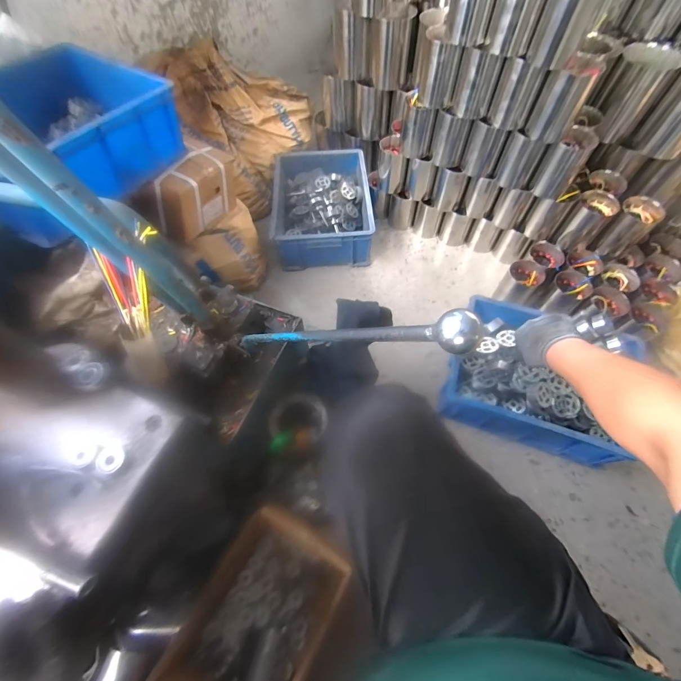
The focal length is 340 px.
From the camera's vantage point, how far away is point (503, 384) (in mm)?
730

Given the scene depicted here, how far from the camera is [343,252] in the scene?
0.999 metres

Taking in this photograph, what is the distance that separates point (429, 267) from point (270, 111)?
0.715m

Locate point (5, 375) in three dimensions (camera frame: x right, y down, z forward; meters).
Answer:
(-0.383, 0.040, 0.385)

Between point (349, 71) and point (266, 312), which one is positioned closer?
point (266, 312)

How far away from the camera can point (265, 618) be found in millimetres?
629

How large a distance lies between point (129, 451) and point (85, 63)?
840 millimetres

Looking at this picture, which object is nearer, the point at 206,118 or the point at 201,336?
the point at 201,336

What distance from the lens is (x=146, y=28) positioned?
937 mm

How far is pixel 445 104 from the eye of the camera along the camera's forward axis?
32.09 inches

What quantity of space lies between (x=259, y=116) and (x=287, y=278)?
0.529 meters

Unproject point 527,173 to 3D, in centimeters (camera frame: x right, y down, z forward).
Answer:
(45.9, -41.2, 82.9)

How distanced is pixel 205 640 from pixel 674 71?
1.441m

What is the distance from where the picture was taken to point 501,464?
766 mm

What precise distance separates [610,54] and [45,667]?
4.245 ft

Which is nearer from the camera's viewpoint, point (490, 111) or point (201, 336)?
point (201, 336)

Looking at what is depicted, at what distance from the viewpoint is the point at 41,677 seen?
0.914 ft

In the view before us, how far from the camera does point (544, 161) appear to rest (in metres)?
0.793

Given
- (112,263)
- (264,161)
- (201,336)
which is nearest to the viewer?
(112,263)

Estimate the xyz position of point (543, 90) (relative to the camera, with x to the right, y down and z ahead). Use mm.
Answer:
(415, -511, 690)

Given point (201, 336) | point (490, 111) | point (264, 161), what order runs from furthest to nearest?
1. point (264, 161)
2. point (490, 111)
3. point (201, 336)

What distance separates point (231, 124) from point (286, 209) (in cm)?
32.5

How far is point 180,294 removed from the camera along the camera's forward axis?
482 mm
